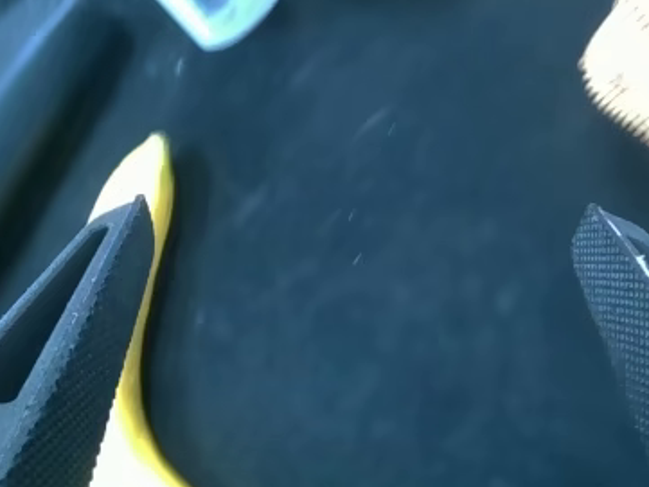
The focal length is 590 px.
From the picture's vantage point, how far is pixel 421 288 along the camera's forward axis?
243mm

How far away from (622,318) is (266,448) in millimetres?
177

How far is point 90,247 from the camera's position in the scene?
0.335ft

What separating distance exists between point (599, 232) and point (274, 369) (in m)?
0.166

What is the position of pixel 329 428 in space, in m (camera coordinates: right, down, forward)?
(0.002, 0.077, 0.242)

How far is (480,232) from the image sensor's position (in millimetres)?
242

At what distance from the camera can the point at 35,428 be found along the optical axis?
7.2cm

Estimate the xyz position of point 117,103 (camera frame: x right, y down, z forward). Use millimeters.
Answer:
(-105, -71, 296)

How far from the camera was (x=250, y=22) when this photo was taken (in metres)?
0.278

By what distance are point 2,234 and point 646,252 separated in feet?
0.951

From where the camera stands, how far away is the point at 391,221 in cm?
25.0

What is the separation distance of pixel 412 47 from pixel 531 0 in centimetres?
5.4

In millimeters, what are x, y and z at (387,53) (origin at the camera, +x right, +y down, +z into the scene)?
(28, -86, 265)

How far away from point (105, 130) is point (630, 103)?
24.0 centimetres

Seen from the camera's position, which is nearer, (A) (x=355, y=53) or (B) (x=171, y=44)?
(A) (x=355, y=53)

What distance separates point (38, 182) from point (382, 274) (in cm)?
18.0

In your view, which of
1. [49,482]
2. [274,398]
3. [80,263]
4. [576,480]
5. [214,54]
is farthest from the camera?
[214,54]

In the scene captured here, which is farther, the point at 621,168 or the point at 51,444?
the point at 621,168

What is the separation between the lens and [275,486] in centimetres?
24.4

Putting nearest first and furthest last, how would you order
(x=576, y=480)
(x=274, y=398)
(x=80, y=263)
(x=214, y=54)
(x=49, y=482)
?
(x=49, y=482), (x=80, y=263), (x=576, y=480), (x=274, y=398), (x=214, y=54)

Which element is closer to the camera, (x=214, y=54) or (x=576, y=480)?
(x=576, y=480)

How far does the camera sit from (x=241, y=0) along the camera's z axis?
0.263 m

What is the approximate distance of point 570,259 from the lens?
232 millimetres
